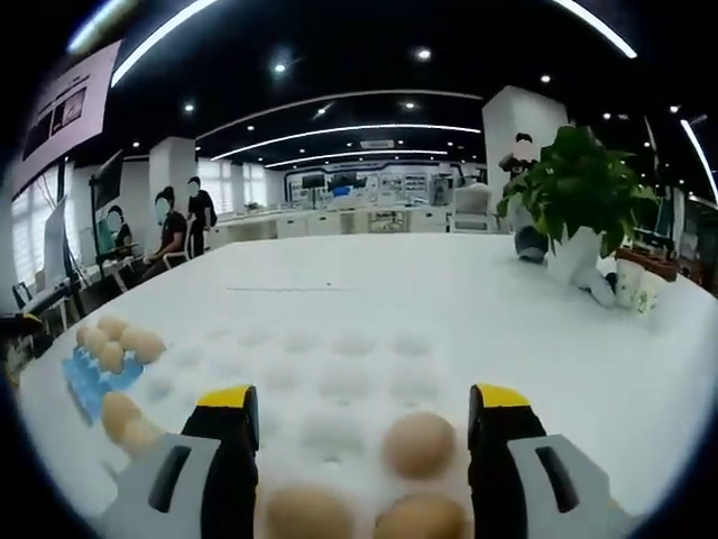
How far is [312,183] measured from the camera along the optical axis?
5.243m

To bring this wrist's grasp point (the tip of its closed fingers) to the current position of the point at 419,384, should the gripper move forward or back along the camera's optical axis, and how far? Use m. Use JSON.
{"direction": "forward", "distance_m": 0.067}

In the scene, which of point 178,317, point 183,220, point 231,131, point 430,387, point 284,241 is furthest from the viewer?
point 231,131

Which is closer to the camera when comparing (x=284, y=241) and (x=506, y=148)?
(x=284, y=241)

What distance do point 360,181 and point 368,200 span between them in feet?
7.507

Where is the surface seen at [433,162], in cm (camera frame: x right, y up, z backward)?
(168.7, 277.3, -500.3)

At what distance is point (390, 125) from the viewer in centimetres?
423.0

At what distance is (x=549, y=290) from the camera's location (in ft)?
1.146

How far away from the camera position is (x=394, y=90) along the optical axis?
9.738 feet

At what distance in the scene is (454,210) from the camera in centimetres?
259.7

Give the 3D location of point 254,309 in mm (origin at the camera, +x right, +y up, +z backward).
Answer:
(-178, -51, -357)

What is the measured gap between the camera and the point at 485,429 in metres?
0.063

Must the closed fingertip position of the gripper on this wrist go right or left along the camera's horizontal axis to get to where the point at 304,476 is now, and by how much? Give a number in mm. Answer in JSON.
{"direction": "left", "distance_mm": 46}

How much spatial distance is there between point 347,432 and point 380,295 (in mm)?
267

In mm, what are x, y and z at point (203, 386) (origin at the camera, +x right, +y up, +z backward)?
(-139, -94, -156)

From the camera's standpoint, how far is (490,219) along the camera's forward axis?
2.470 meters

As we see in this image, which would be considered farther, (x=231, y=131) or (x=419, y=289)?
(x=231, y=131)

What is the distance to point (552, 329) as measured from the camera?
0.780ft

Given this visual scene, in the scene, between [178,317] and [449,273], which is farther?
[449,273]

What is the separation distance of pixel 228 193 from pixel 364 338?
645.9cm

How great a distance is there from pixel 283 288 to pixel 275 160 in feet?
19.359

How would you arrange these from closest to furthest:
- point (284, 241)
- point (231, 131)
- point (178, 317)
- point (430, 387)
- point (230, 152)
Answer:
point (430, 387)
point (178, 317)
point (284, 241)
point (231, 131)
point (230, 152)

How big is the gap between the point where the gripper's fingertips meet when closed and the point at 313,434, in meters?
0.066

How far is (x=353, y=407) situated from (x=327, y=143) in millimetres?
5901

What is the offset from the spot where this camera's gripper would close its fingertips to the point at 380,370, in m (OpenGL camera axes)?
(0.006, -0.034, -0.091)

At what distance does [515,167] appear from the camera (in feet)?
6.725

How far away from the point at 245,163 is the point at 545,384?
6.659 meters
